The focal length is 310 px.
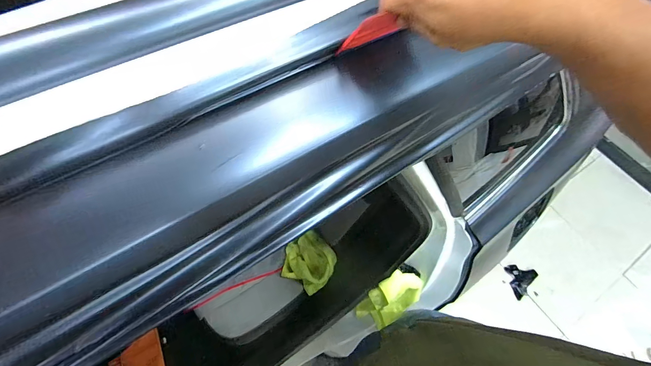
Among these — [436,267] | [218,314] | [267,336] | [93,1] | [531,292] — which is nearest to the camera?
[93,1]

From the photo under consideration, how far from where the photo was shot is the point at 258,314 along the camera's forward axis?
1.09 metres

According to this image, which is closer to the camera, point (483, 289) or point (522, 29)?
point (522, 29)

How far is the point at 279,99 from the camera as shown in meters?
0.34

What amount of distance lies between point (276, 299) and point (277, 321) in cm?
8.0

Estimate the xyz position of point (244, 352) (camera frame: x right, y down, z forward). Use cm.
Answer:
(-30.1, 63.2, 114.8)

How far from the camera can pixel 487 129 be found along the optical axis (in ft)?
2.16

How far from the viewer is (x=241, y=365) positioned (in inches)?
44.53

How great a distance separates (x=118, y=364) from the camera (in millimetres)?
1222

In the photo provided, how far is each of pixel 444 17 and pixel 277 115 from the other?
0.19 m

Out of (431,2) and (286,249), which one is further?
(286,249)

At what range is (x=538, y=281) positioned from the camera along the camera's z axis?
2005 mm

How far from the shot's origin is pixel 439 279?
0.85 m

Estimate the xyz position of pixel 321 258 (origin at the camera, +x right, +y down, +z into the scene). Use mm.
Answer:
(-14, 262, 1063)

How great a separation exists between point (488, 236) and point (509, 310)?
144.6 centimetres

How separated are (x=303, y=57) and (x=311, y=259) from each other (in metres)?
0.88

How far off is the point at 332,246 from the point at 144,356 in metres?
0.93

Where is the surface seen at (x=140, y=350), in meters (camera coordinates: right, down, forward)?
(-0.751, 0.679, 1.250)

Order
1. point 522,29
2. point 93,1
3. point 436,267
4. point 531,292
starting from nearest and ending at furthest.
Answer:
point 522,29
point 93,1
point 436,267
point 531,292

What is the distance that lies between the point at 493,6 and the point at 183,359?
1.52 meters

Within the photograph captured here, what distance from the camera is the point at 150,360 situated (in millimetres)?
1246

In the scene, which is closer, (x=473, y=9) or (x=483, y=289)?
(x=473, y=9)

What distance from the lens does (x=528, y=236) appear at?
2.06 meters
